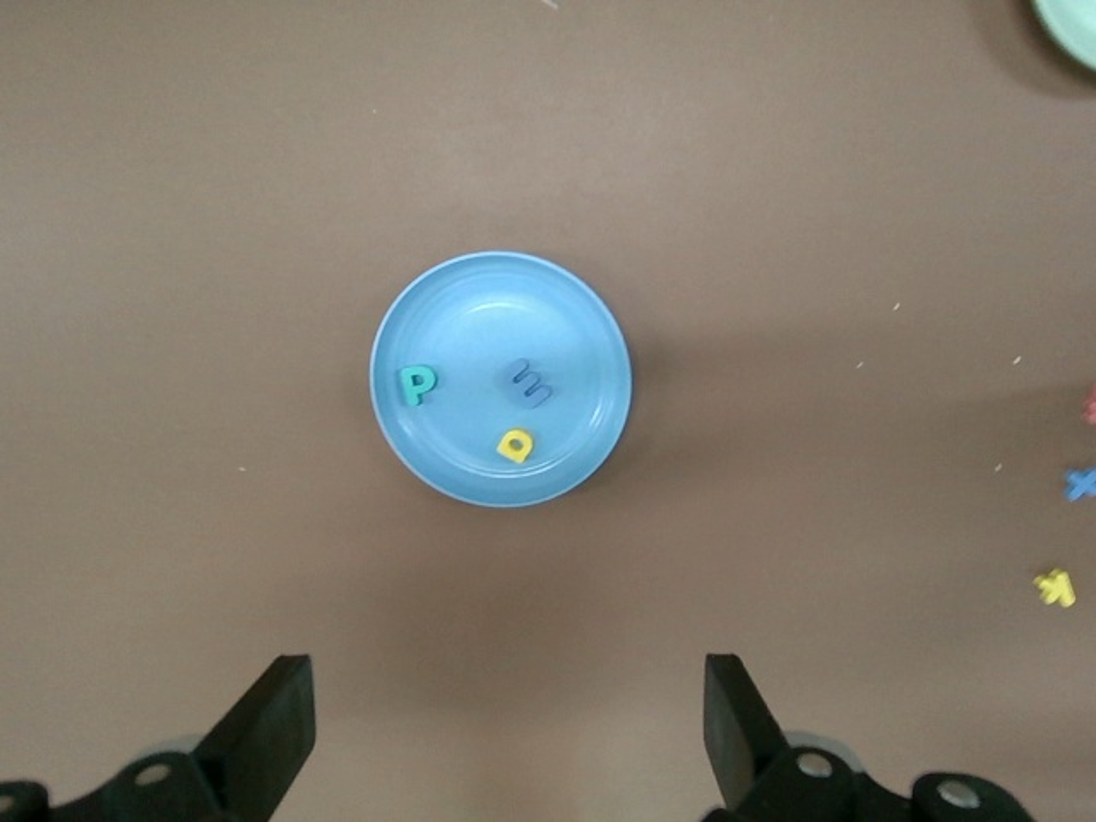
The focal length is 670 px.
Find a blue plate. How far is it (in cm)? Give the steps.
Location: (500, 369)
Edge pixels: (370, 379), (631, 379)
Apparent span = 631 - 370 = 261 px
Real span ~ 19.7 cm
Depth = focal length * real span / apparent span = 670 * 19.7 / 261 = 50.6 cm
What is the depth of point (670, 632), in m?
0.581
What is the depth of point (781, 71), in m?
0.464
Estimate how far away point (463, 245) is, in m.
0.499
